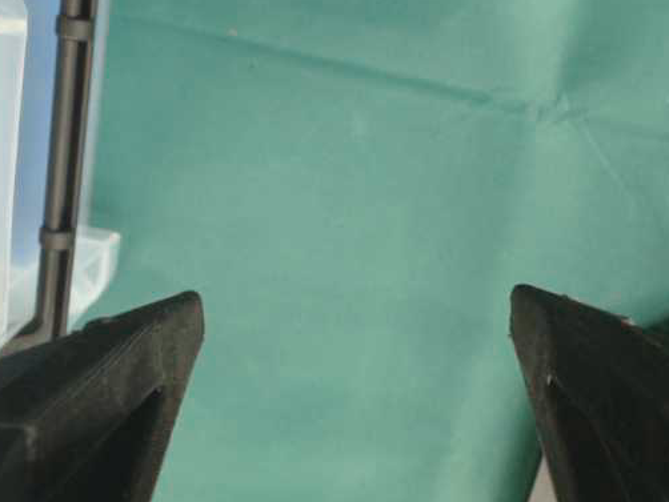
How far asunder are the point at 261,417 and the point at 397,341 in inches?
2.77

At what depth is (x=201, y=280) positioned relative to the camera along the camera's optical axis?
363 mm

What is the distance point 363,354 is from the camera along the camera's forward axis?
0.37m

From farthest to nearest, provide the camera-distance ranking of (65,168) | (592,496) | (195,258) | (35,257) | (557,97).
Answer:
1. (195,258)
2. (557,97)
3. (35,257)
4. (65,168)
5. (592,496)

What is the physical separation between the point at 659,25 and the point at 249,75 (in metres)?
0.15

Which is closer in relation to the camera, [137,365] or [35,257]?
[137,365]

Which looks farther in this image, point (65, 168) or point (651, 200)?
point (651, 200)

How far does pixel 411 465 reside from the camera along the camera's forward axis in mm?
383

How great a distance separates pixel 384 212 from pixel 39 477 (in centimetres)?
26.3

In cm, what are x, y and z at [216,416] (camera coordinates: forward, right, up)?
(38.2, -5.2, -7.3)

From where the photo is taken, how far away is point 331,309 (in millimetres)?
363

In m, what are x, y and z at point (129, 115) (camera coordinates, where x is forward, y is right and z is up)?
(0.345, -0.080, 0.053)

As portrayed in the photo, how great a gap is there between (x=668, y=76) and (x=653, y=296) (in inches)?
3.47

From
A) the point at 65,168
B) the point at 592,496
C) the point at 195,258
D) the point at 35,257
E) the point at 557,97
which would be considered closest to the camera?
the point at 592,496

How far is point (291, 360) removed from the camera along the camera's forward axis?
372 mm

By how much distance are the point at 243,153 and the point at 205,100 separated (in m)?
0.03

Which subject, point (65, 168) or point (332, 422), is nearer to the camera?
point (65, 168)

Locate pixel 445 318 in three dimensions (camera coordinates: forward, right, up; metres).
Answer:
(0.361, 0.047, -0.028)

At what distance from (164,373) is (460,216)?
0.743 feet

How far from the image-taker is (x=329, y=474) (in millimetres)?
387

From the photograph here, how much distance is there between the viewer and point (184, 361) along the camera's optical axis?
0.485 ft

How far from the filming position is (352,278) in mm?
359

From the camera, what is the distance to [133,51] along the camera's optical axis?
33.7cm
